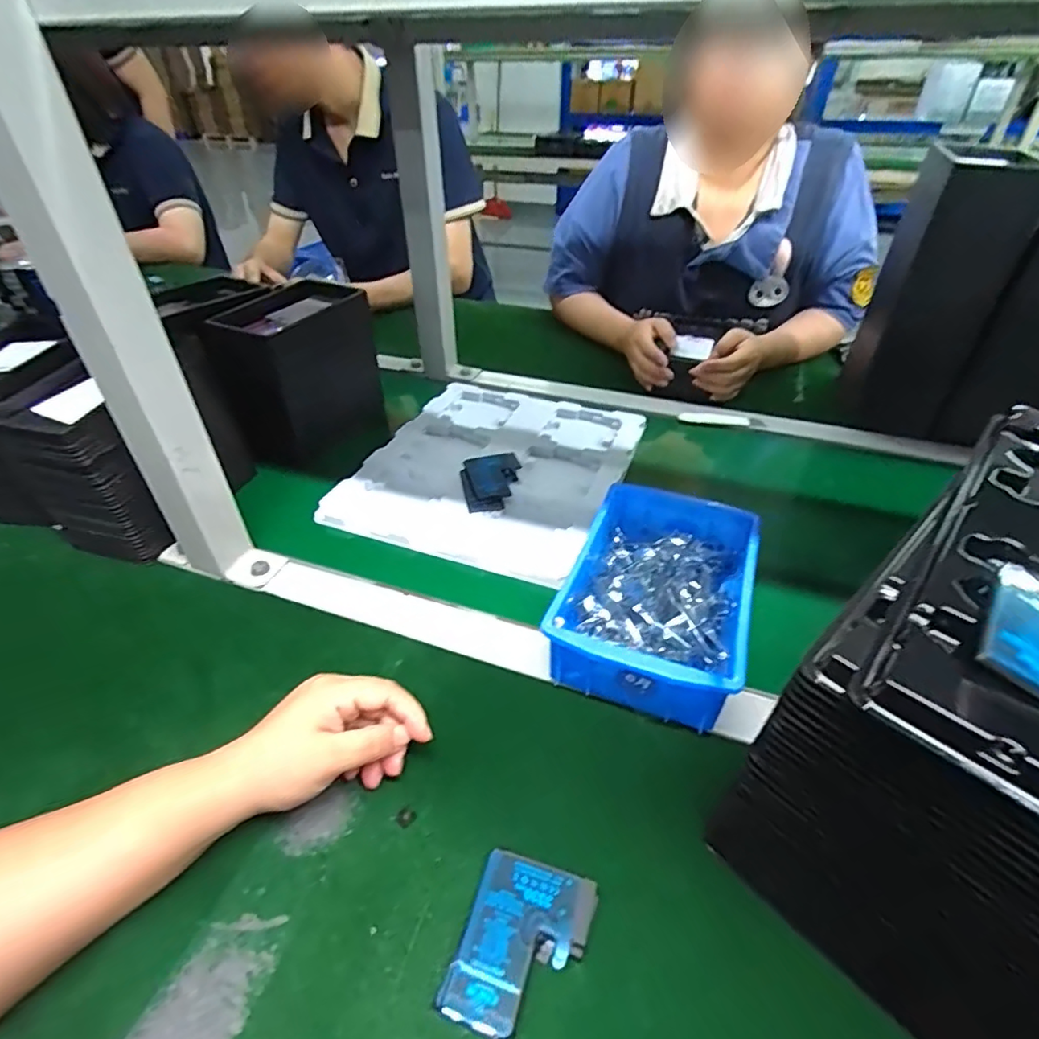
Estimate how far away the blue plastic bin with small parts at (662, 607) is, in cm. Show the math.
Edge pixels: (698, 498), (627, 708)
Real size ≈ 17.7 cm
Apparent size = sqrt((698 - 627)^2 + (708 - 498)^2) = 222 px
Focal length ≈ 560 px
Distance from the camera = focal length * real size / apparent size = 560 * 17.7 / 222 = 44.6 cm
